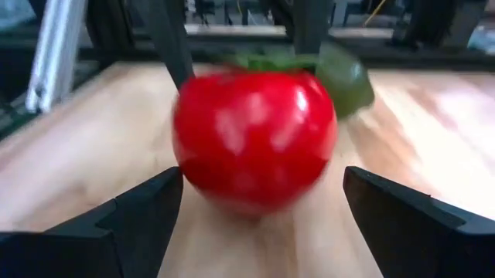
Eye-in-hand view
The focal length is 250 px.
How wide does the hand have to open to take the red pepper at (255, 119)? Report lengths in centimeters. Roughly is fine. about 6 centimeters
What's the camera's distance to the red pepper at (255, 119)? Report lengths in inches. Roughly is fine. about 3 inches
